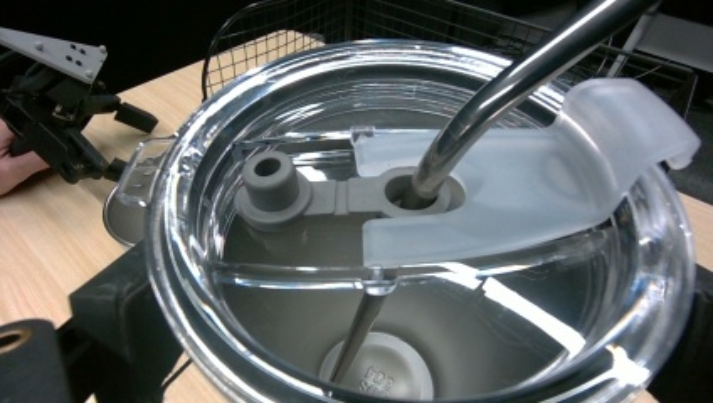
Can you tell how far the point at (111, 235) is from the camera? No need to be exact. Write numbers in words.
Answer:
thirty-four centimetres
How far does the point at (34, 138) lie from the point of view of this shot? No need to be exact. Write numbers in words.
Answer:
thirty-two centimetres
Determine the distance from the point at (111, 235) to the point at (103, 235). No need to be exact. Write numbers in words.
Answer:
one centimetre
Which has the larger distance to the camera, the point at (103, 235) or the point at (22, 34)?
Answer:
the point at (103, 235)
